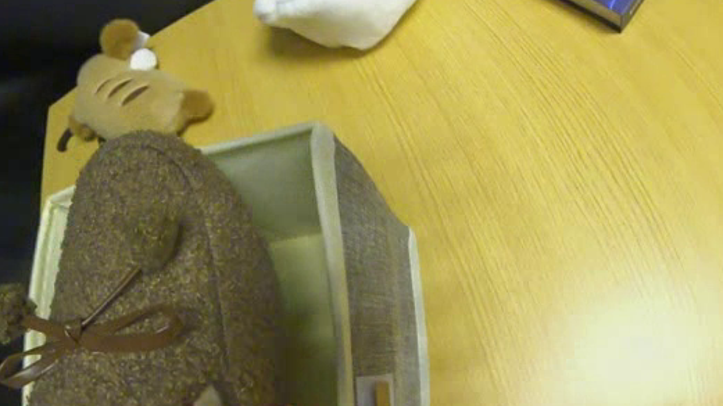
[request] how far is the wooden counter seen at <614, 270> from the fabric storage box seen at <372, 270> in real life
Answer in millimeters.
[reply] Approximately 199 millimetres.
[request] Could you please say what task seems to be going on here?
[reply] It looks as though a soft brown item is being put into or taken out of a storage box on a table.
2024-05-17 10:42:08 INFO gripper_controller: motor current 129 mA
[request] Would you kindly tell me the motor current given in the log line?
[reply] The logged motor current is 129 mA.
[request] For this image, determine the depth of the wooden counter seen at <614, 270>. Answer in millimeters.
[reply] Approximately 284 millimetres.
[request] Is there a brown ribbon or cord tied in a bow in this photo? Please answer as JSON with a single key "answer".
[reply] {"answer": "yes"}
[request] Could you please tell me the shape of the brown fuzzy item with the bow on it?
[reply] It has a rounded, elongated shape, like an oval.
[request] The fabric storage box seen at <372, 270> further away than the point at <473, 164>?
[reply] No.
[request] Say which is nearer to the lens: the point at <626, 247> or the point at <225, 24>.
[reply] The point at <626, 247>.
